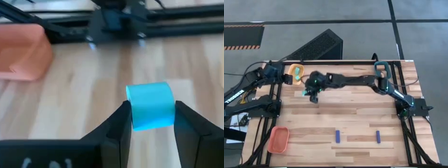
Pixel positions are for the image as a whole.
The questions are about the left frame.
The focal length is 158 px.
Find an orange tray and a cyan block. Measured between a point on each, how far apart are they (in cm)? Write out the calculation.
Orange tray: at (11, 49), depth ≈ 34.6 cm
Cyan block: at (151, 105), depth ≈ 10.2 cm
Gap across the image ≈ 29.7 cm
Depth gap = 34.6 − 10.2 = 24.4 cm
Straight-line distance = √(gap across the image² + depth gap²) = √(29.7² + 24.4²) = 38.4 cm
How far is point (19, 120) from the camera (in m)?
0.260
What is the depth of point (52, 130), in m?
0.244
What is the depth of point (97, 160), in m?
0.043
